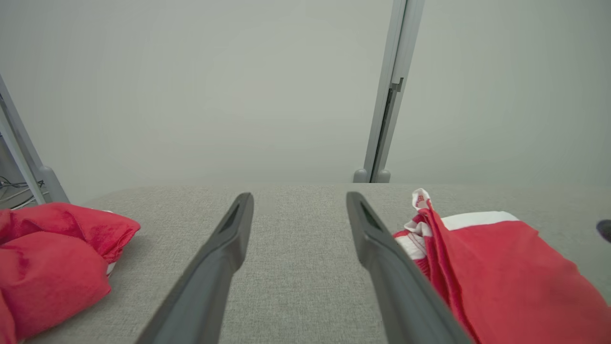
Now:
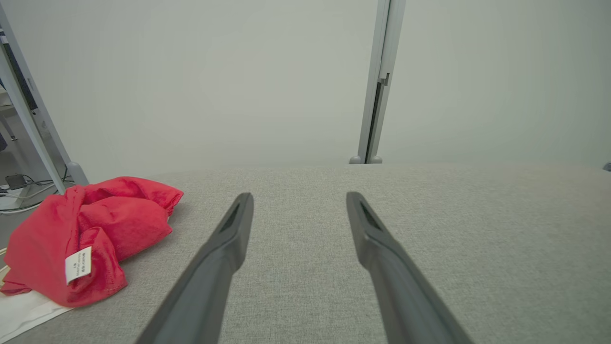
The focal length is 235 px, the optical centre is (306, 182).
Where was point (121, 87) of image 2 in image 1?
[98, 84]
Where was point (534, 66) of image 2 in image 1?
[561, 77]
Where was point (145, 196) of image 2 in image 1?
[82, 233]
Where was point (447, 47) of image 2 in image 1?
[469, 51]
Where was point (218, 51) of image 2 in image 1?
[209, 46]
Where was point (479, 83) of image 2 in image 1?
[501, 93]
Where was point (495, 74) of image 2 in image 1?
[519, 83]
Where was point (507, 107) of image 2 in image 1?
[530, 121]
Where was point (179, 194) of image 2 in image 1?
[132, 229]
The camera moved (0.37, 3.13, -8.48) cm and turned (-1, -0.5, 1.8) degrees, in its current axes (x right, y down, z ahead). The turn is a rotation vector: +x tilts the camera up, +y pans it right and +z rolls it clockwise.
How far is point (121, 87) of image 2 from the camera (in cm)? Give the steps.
Match in image 1: (98, 84)
Lens distortion: too large to triangulate
Depth by eye ~ 64.6 cm
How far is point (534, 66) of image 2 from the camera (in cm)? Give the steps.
Match in image 1: (561, 77)
Lens distortion: too large to triangulate
Depth by eye ~ 67.2 cm
